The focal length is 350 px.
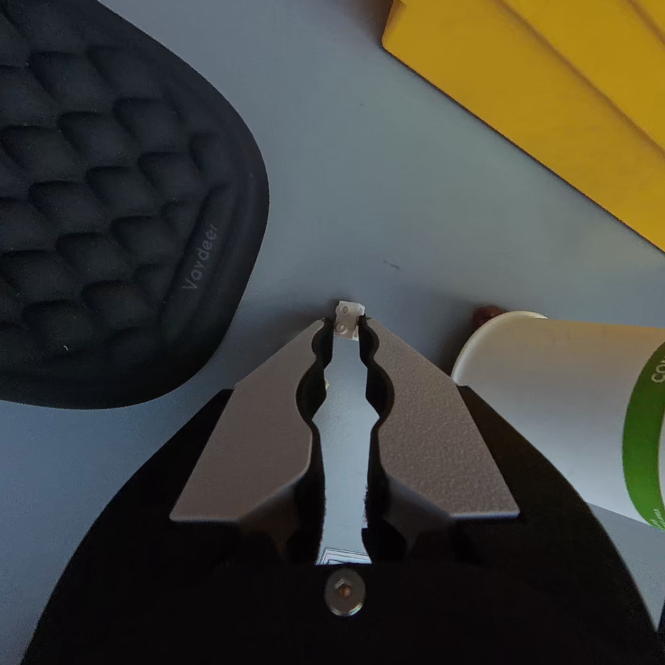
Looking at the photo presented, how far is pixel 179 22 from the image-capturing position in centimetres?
13.8

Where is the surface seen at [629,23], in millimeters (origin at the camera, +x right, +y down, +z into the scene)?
(97, -100, 113)

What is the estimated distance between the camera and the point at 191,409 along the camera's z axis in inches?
5.56

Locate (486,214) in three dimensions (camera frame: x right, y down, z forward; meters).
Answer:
(0.085, -0.064, 0.188)

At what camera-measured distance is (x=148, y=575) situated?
55 millimetres

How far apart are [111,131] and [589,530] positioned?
16.2 cm

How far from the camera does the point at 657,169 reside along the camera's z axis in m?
0.168

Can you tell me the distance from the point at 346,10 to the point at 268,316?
0.455 ft

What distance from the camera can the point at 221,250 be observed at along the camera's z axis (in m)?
0.128

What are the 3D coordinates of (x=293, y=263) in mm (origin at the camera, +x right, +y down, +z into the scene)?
(-16, -29, 154)

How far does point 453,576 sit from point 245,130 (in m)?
0.147

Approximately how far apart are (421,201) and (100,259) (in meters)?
0.139

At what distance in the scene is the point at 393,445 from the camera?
76 millimetres

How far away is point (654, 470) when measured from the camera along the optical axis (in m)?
0.093

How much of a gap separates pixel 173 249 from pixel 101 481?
91 millimetres

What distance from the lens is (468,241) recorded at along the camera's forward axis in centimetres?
18.5

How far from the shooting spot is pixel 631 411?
99 mm

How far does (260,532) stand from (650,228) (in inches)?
11.34
